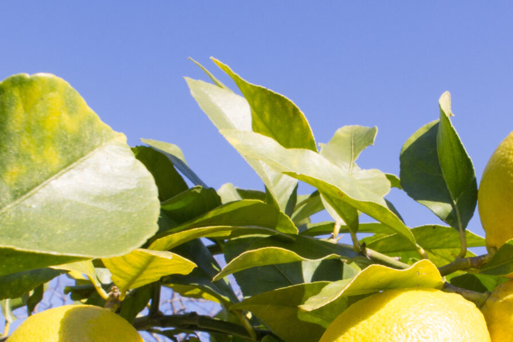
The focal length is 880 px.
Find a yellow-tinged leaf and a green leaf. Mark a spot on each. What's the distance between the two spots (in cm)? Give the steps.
Yellow-tinged leaf: pixel (145, 268), depth ≈ 35.5 cm
Green leaf: pixel (324, 178), depth ≈ 31.8 cm
Offset in the image plane ≈ 8.0 cm
Depth offset = 35.5 − 31.8 = 3.7 cm
Distance = √(offset in the image plane² + depth offset²) = √(8.0² + 3.7²) = 8.8 cm
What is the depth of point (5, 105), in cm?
24.1
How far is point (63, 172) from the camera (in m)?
0.244
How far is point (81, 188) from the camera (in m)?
0.243
